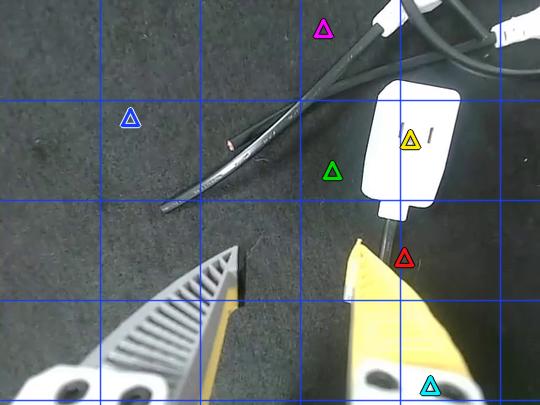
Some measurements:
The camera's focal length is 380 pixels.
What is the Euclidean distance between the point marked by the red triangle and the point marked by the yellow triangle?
around 5.6 centimetres
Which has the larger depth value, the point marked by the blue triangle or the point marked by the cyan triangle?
the point marked by the blue triangle
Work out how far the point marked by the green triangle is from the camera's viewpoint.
around 17.9 centimetres
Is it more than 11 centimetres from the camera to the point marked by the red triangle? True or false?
true
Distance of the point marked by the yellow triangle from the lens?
around 15.8 centimetres
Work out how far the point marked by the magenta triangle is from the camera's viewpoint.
around 17.5 centimetres
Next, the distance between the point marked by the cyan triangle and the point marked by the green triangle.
around 11.8 centimetres
